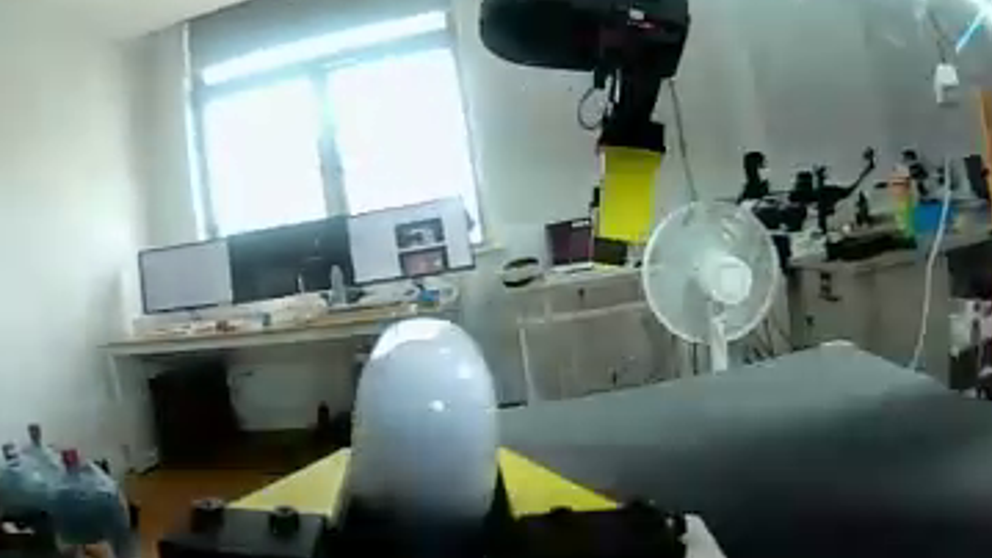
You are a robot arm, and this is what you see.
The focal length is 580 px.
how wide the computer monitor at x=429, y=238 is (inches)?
12.7

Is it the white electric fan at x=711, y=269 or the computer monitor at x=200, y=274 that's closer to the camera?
white electric fan

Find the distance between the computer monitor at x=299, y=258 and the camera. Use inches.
109.0

